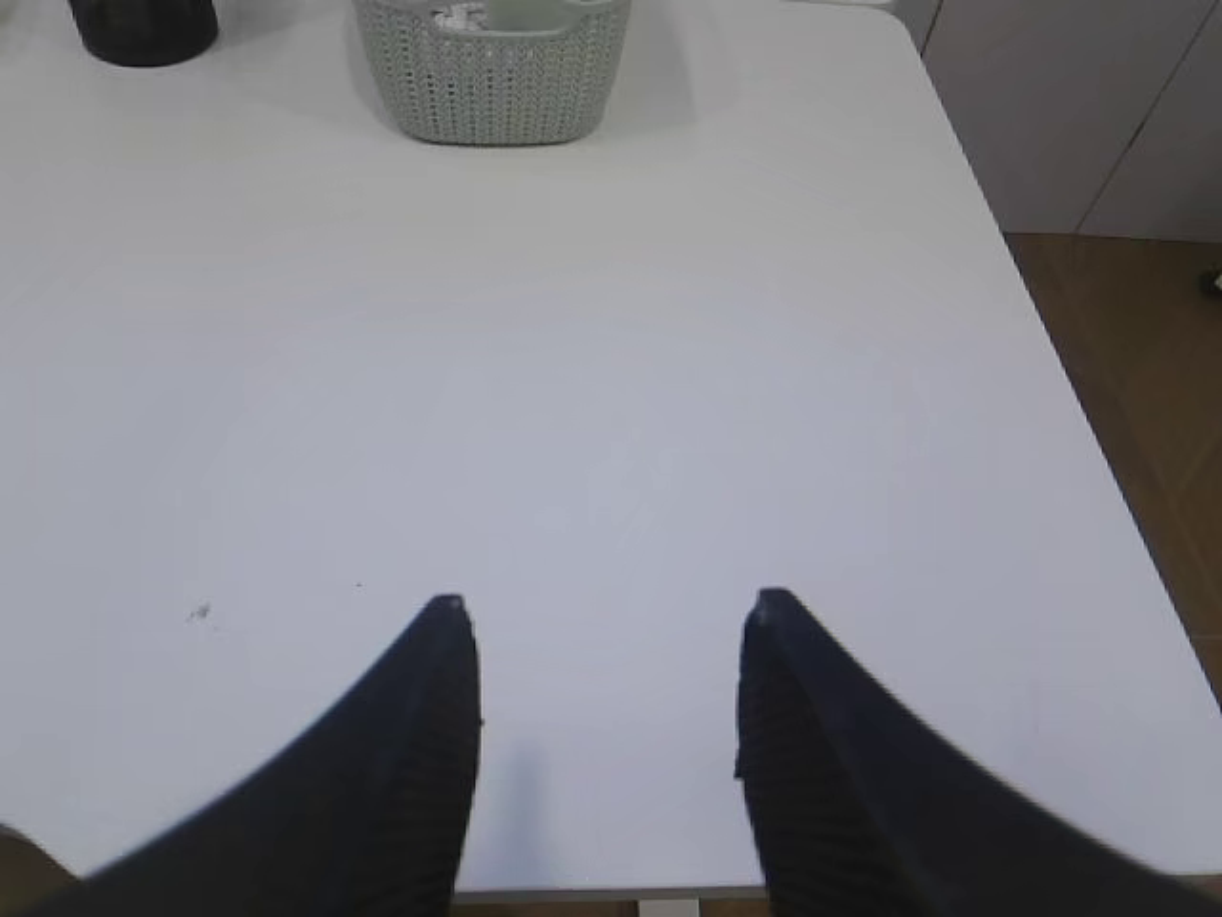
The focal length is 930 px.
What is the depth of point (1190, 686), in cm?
36.9
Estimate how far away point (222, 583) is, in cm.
35.9
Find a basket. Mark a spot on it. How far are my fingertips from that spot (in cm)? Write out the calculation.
Where the fingertips would meet: at (605, 618), depth ≈ 12.1 cm
Basket: at (493, 77), depth ≈ 49.8 cm
Forward = object depth − fingertip depth = 49.8 − 12.1 = 37.7 cm
Right of the fingertips ≈ -6.3 cm
Down from the fingertips ≈ -20.8 cm
Total distance = √(forward² + right² + down²) = √(37.7² + (-6.3)² + (-20.8)²) = 43.5 cm
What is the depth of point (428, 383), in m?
0.430
